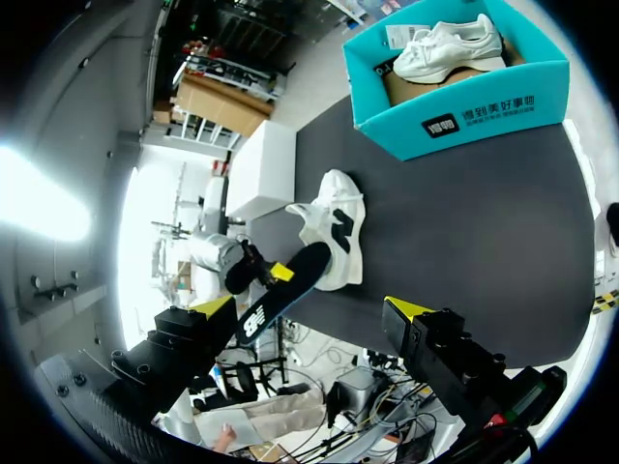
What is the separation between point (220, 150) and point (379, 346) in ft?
17.688

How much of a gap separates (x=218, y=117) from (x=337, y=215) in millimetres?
3718

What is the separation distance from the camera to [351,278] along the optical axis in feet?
1.441

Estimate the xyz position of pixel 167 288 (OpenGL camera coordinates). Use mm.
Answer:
(-1168, -493, -1321)

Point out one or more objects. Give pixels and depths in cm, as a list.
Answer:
- insole [285, 295]: 35.2 cm
- shoe [334, 227]: 43.0 cm
- shoebox [455, 116]: 21.6 cm

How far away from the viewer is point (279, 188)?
26.38 inches

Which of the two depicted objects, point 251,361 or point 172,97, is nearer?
point 251,361

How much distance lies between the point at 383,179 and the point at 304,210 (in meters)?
0.192

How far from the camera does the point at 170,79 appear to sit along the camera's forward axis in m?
2.984

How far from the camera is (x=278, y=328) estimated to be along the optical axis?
1.951m

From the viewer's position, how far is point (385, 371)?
0.914 m

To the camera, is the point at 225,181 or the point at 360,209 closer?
the point at 360,209

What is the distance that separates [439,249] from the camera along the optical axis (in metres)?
0.313

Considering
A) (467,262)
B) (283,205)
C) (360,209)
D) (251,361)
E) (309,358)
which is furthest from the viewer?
(251,361)

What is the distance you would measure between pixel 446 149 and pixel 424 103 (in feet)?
0.470

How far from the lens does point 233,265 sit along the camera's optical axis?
0.412 meters

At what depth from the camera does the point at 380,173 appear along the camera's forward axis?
43.5 centimetres

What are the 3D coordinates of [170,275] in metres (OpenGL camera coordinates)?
(-2.907, -0.973, -3.447)
